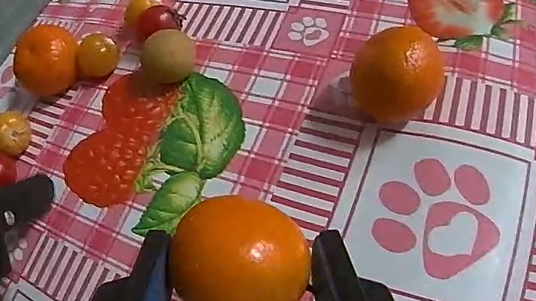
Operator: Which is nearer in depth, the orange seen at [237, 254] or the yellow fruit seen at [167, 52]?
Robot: the orange
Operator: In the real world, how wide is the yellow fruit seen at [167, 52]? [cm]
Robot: 2.6 cm
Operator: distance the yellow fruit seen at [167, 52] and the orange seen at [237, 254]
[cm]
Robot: 13.1 cm
